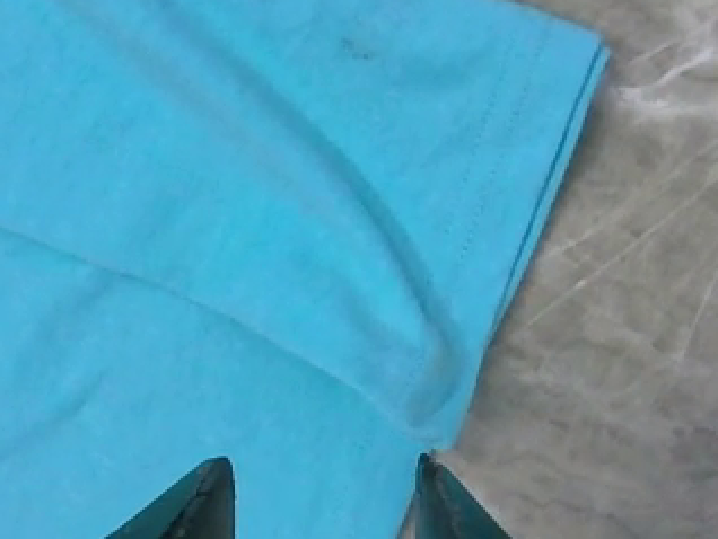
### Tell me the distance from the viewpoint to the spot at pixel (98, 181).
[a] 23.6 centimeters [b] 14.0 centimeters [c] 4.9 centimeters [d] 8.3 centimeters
a

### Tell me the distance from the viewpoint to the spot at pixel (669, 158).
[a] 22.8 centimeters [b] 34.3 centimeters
a

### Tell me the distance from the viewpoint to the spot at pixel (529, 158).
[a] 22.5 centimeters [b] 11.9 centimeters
a

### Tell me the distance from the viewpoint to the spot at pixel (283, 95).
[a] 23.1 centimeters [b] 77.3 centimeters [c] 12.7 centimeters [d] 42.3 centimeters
a

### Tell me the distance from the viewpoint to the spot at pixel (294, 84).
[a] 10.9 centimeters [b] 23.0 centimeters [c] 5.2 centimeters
b

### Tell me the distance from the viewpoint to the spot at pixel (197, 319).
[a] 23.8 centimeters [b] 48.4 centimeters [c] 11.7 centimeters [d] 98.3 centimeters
a

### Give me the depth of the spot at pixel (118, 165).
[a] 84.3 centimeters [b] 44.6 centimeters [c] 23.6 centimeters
c

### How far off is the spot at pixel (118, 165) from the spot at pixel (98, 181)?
0.7 centimeters.

